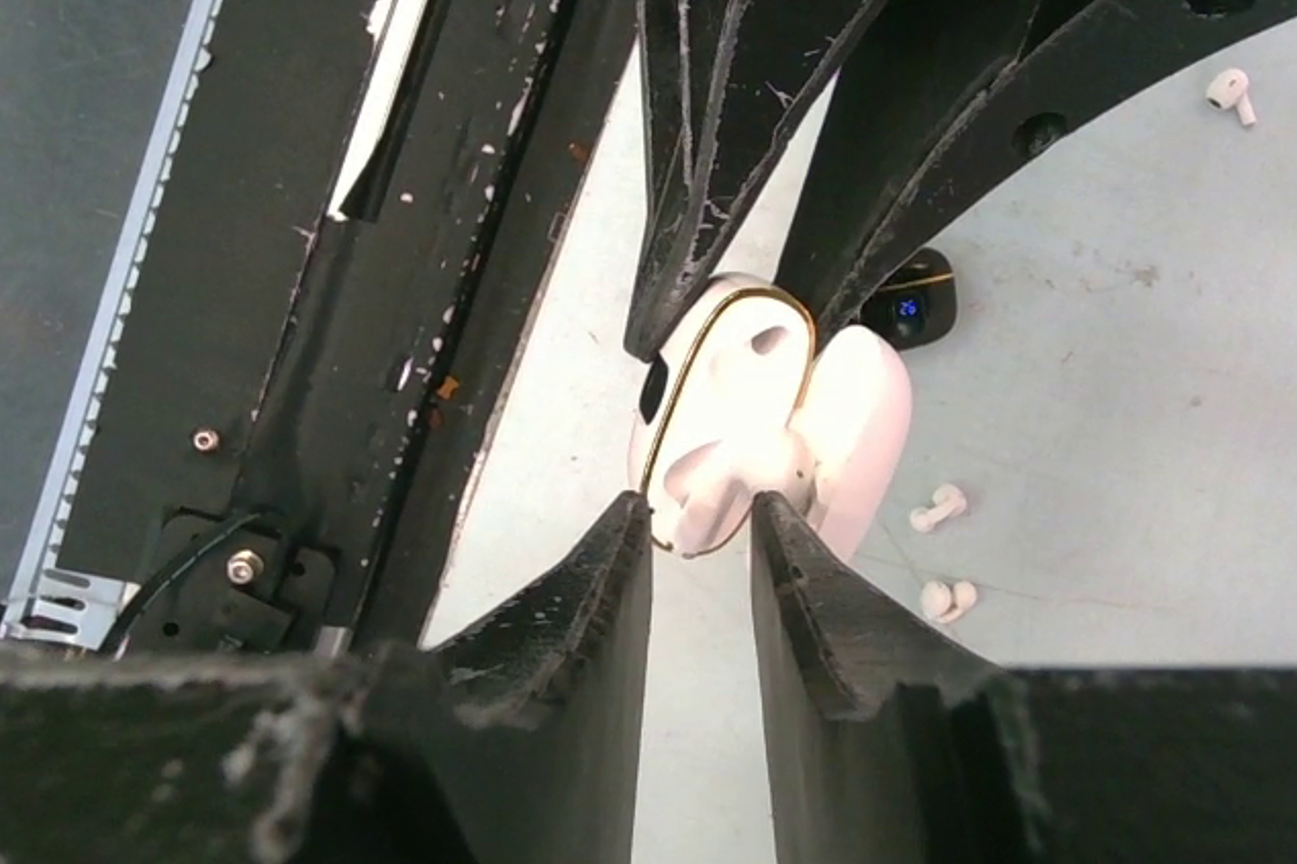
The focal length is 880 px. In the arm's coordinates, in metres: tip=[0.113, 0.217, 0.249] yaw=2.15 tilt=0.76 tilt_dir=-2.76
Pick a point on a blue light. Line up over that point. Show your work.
Blue light: pixel (905, 305)
Spot straight below the gripper: (685, 489)
Offset right in the image ≈ 0.130 m
Offset up in the image ≈ 0.025 m
Image right, in the arm's axes = (cos(yaw), sin(yaw)) = (cos(2.15), sin(2.15)) = (-0.547, 0.837)
Image up, in the arm's axes = (-sin(yaw), cos(yaw)) = (-0.837, -0.547)
Move = offset right * image right + offset up * image up = 0.130 * (-0.547, 0.837) + 0.025 * (-0.837, -0.547) = (-0.092, 0.095) m
New position = tip + move = (0.113, 0.217) + (-0.092, 0.095) = (0.021, 0.312) m
Distance to move = sqrt((-0.092)^2 + 0.095^2) = 0.132 m
Already lined up (within 0.02 m)? 0.132 >= 0.02, so no
